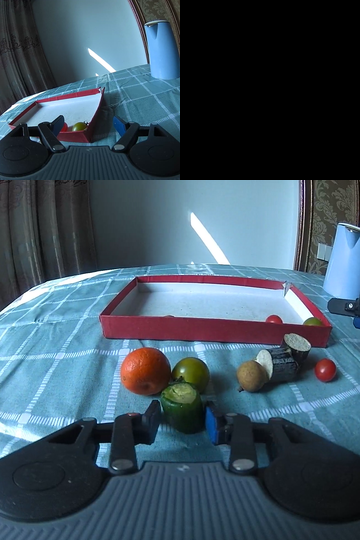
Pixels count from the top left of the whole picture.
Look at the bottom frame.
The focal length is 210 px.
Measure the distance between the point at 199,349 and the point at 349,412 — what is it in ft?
0.608

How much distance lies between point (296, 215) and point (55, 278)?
4.175 feet

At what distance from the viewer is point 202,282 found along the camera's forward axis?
38.4 centimetres

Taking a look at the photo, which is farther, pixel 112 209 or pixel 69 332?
pixel 112 209

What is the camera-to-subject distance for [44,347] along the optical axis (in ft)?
0.820

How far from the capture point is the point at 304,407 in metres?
0.165

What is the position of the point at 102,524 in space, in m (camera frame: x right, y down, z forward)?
(-0.019, 0.040, 0.035)

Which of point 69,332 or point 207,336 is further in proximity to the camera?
point 69,332

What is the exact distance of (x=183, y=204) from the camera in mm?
893

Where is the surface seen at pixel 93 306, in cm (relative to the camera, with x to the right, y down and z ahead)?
(-15.9, -9.8, 34.7)

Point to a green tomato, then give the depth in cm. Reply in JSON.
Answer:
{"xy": [191, 372], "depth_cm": 17.2}

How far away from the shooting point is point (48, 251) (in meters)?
0.751

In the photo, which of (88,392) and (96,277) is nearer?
(88,392)

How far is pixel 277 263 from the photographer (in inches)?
38.12

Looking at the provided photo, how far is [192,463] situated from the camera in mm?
62

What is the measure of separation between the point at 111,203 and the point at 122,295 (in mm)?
1073

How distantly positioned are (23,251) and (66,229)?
39.5 cm

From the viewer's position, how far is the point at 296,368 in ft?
0.586

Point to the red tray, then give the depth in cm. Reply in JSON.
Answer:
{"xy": [214, 331], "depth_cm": 24.0}

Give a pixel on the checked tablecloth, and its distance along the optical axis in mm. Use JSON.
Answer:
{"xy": [51, 357], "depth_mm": 232}
